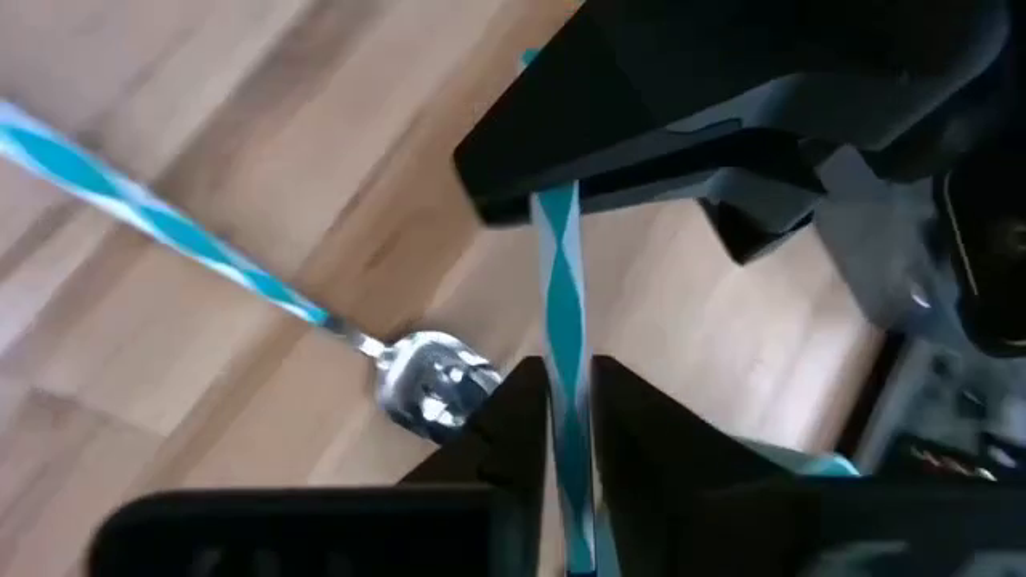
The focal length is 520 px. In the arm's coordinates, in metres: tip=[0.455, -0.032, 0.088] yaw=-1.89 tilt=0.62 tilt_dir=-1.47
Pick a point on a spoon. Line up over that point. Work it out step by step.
Spoon: pixel (440, 379)
Where the gripper would land: (411, 316)
Offset right in the image ≈ 0.006 m
Offset up in the image ≈ -0.022 m
Image right, in the arm's axes = (cos(yaw), sin(yaw)) = (cos(-1.89), sin(-1.89)) = (-0.314, -0.949)
Image up, in the arm's axes = (-sin(yaw), cos(yaw)) = (0.949, -0.314)
Move = offset right × image right + offset up × image up = 0.006 × (-0.314, -0.949) + (-0.022) × (0.949, -0.314) = (-0.023, 0.001) m
Goal = tip + move = (0.455, -0.032) + (-0.023, 0.001) = (0.432, -0.031) m
Distance to move = √((-0.023)² + 0.001²) = 0.023 m
Already lined up (within 0.02 m)? 0.023 ≥ 0.02, so no
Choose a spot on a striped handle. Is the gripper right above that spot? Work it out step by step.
Striped handle: pixel (55, 159)
Where the gripper would land: (411, 316)
Offset right in the image ≈ -0.091 m
Offset up in the image ≈ 0.047 m
Image right, in the arm's axes = (cos(yaw), sin(yaw)) = (cos(-1.89), sin(-1.89)) = (-0.314, -0.949)
Image up, in the arm's axes = (-sin(yaw), cos(yaw)) = (0.949, -0.314)
Move = offset right × image right + offset up × image up = -0.091 × (-0.314, -0.949) + 0.047 × (0.949, -0.314) = (0.073, 0.072) m
Goal = tip + move = (0.455, -0.032) + (0.073, 0.072) = (0.528, 0.040) m
Distance to move = √(0.073² + 0.072²) = 0.103 m
Lined up (within 0.02 m)? 0.103 ≥ 0.02, so no
